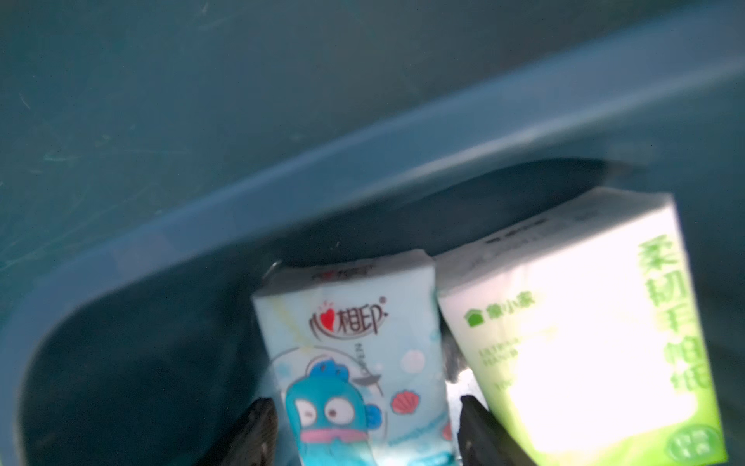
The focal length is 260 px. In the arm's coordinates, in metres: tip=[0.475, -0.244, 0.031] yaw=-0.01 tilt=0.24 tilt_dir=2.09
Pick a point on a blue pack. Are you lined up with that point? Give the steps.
Blue pack: at (350, 342)
Where the gripper would land: (367, 398)
Error right in the picture ≈ -0.004 m
Error up in the picture ≈ 0.025 m
Picture right, in the arm's axes = (cos(yaw), sin(yaw)) = (cos(-0.01), sin(-0.01)) = (1.000, -0.010)
Picture up, in the arm's axes = (-sin(yaw), cos(yaw)) = (0.010, 1.000)
Move = error right * picture right + error up * picture up = -0.004 * (1.000, -0.010) + 0.025 * (0.010, 1.000) = (-0.004, 0.025) m
New position = tip + move = (0.475, -0.244) + (-0.004, 0.025) = (0.471, -0.219) m
Distance to move = sqrt((-0.004)^2 + 0.025^2) = 0.025 m
Lined up (within 0.02 m)? 0.025 >= 0.02, so no
